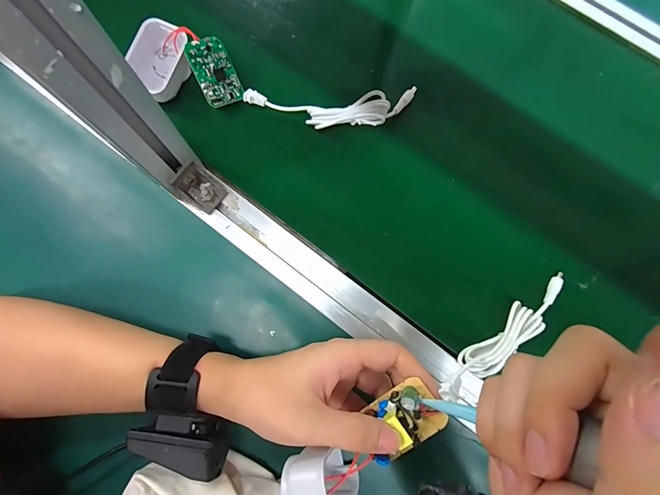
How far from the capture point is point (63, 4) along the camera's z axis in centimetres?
15.0

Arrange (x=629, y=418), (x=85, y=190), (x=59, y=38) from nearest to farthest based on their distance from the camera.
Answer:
(x=629, y=418), (x=59, y=38), (x=85, y=190)

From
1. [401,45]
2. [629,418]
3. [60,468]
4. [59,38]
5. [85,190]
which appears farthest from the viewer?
[401,45]

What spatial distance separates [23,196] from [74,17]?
0.824ft

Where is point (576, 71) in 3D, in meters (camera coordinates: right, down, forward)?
(0.310, -0.221, 0.424)

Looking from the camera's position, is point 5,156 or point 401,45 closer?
point 5,156

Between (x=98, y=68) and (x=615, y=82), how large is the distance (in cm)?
52.1

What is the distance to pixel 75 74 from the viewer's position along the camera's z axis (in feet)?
0.571

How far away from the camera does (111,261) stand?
325 mm

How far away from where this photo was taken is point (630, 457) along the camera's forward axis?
3.35 inches

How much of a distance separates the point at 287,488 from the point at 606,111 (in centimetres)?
52.9

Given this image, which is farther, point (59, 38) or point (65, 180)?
point (65, 180)

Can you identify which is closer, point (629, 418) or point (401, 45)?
point (629, 418)

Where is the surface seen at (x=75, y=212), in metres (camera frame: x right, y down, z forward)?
(-0.242, -0.033, 0.321)

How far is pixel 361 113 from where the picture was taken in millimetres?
332

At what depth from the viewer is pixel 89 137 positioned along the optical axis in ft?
1.057

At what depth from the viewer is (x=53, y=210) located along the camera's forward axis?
0.324 m

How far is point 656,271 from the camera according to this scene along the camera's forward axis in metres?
0.354

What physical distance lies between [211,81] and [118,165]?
0.392 feet

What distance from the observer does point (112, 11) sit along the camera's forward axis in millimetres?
456

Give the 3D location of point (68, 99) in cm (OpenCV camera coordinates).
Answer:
(-14.2, -8.0, 18.3)

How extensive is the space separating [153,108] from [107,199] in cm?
13.5

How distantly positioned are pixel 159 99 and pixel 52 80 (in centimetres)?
16.9
